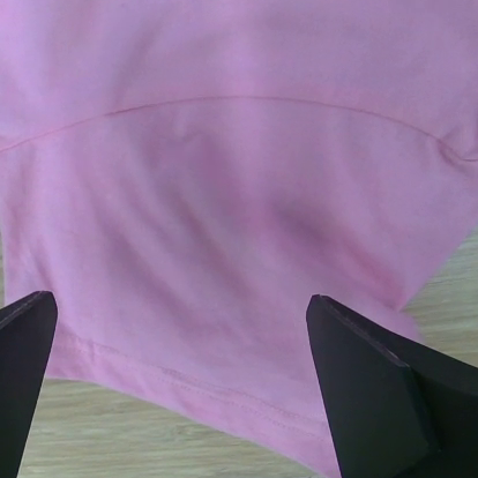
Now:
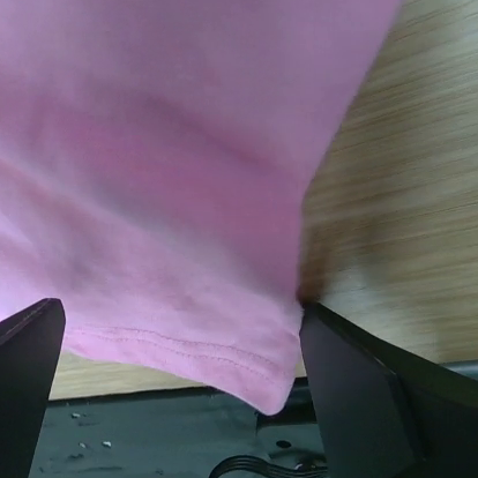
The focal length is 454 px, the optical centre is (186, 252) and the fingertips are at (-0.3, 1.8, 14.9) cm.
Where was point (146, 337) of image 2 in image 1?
[250, 404]
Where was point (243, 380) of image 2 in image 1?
[323, 457]
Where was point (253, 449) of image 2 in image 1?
out of view
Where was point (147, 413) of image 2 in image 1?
out of view
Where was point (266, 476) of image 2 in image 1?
out of view
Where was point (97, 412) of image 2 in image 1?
out of view
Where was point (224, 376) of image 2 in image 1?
[309, 452]
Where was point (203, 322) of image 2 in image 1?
[306, 394]
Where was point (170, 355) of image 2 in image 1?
[266, 424]
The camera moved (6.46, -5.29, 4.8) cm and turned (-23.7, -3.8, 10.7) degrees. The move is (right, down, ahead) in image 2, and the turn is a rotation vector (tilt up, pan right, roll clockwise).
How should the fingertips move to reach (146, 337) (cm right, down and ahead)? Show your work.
Match in image 1: (250, 404)
Lens distortion: small
Without the rotation = (250, 404) rotated by (23.7, 3.8, -10.7) degrees = (287, 196)
Disparity in x = 287 − 146 = 141 px
Pixels from centre = 287 − 186 = 101 px
Depth = (focal length × move right − pixels from centre × move ahead) ÷ disparity = (454 × 6.46 − 101 × 4.8) ÷ 141 = (2932.84 − 484.8) ÷ 141 = 2448.04 ÷ 141 = 17.4 cm
Right of the camera = (x − centre x) × depth ÷ focal length = (146 − 186) × 17.4 ÷ 454 = -1.5 cm
Down from the camera = (y − centre y) × depth ÷ focal length = (337 − 252) × 17.4 ÷ 454 = 3.3 cm
Offset = (right, down, depth) − fingertips = (-1.5, 3.3, 17.4) − (-0.3, 1.8, 14.9) = (-1.2, 1.5, 2.5) cm
Is that point where the fingertips would close? no
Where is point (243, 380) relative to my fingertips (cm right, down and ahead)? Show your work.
Match in image 1: (323, 457)
Lens distortion: small
Without the rotation = (323, 457) rotated by (23.7, 3.8, -10.7) degrees = (361, 231)
Disparity in y = 231 − 380 = -149 px
Pixels from centre = 231 − 252 = -21 px
Depth = (focal length × move down − pixels from centre × move ahead) ÷ disparity = (454 × (-5.29) − (-21) × 4.8) ÷ (-149) = (-2401.66 − (-100.8)) ÷ (-149) = -2300.86 ÷ (-149) = 15.4 cm
Right of the camera = (x − centre x) × depth ÷ focal length = (243 − 186) × 15.4 ÷ 454 = 1.9 cm
Down from the camera = (y − centre y) × depth ÷ focal length = (380 − 252) × 15.4 ÷ 454 = 4.3 cm
Offset = (right, down, depth) − fingertips = (1.9, 4.3, 15.4) − (-0.3, 1.8, 14.9) = (2.2, 2.5, 0.5) cm
Is that point where the fingertips would close? no
